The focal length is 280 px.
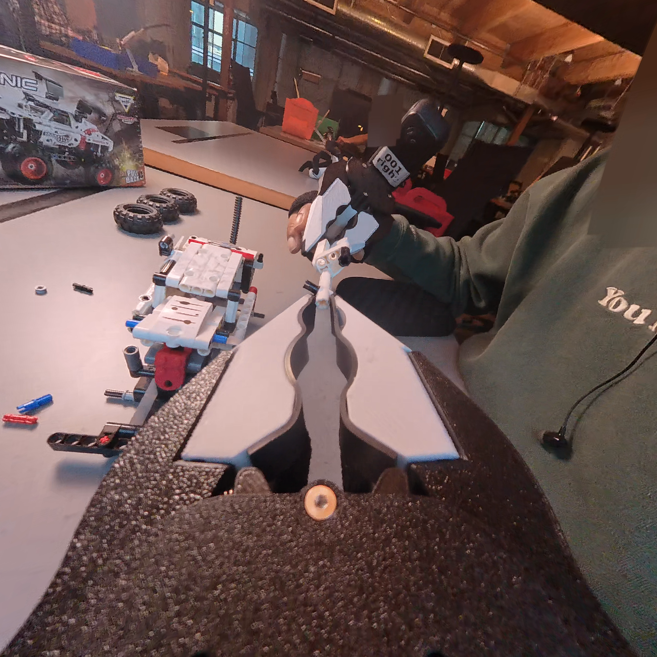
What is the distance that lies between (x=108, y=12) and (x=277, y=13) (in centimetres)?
277.0

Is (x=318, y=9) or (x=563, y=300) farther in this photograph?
(x=318, y=9)

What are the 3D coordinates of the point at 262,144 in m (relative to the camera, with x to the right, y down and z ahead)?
(-0.288, -0.803, 1.201)

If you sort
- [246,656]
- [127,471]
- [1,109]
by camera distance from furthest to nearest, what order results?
[1,109] > [127,471] > [246,656]

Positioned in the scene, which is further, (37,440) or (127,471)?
(37,440)

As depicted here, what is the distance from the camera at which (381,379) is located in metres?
0.086

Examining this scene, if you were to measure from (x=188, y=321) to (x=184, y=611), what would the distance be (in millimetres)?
148

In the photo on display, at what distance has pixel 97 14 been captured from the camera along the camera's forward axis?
2665mm

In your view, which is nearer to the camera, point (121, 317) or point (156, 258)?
point (121, 317)

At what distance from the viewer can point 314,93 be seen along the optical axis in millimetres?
4614

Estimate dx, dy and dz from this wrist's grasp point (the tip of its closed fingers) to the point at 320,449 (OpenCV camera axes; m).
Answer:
(-0.006, 0.107, 0.058)

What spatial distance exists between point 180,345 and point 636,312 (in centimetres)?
31.2

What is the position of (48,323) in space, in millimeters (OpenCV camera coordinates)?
(-229, -4, 225)

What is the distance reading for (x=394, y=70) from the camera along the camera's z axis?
4821 millimetres

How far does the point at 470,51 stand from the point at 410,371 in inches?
173.33

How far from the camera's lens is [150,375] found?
175mm

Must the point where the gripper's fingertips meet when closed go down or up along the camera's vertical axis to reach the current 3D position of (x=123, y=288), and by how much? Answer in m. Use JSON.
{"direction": "up", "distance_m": 0.027}

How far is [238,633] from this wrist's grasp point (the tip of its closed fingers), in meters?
0.128

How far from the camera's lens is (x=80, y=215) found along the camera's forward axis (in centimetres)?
36.8

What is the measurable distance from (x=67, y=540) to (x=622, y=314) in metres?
0.374

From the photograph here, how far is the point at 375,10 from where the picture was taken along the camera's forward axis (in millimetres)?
4557

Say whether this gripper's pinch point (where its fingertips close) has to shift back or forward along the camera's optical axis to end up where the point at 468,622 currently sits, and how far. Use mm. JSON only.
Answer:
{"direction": "back", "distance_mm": 114}

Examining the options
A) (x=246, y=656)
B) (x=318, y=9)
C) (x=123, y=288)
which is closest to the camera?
(x=246, y=656)

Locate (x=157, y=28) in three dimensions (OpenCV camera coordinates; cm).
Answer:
(-203.5, -358.3, 328.9)

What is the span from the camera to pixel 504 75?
4830 mm

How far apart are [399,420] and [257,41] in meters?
6.533

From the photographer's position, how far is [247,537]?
47 mm
